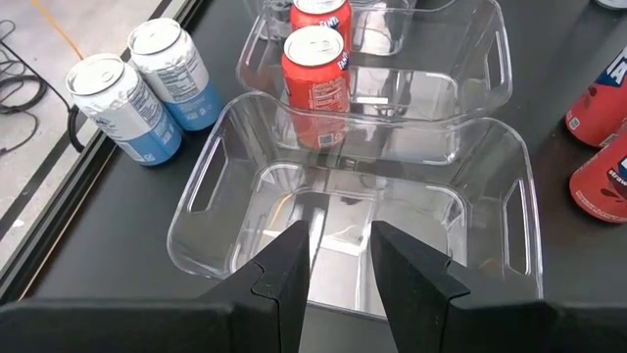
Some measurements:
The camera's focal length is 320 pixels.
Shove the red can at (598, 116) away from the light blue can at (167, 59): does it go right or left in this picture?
right
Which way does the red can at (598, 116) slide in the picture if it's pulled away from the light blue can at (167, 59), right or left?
right
